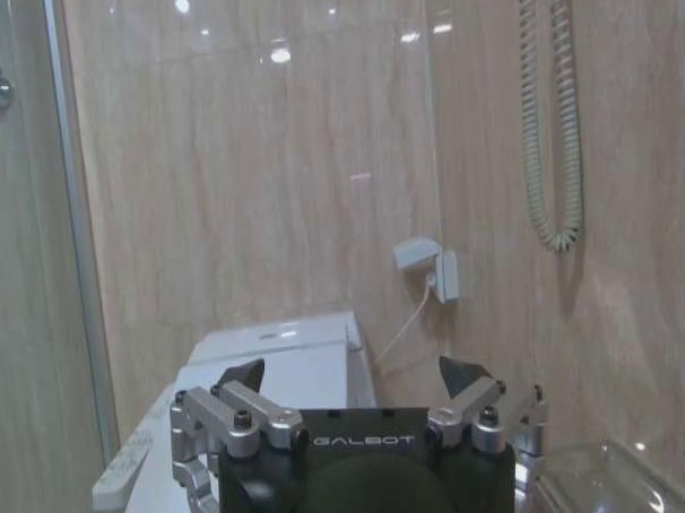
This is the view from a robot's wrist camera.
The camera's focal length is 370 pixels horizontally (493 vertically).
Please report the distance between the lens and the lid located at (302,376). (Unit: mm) Around 731 millimeters.
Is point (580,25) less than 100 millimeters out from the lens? no
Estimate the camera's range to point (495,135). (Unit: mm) I'd say 618 millimeters.
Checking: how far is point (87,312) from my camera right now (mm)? About 1074 millimeters.
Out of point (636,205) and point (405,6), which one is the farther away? That's point (405,6).
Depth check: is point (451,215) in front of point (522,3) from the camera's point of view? no
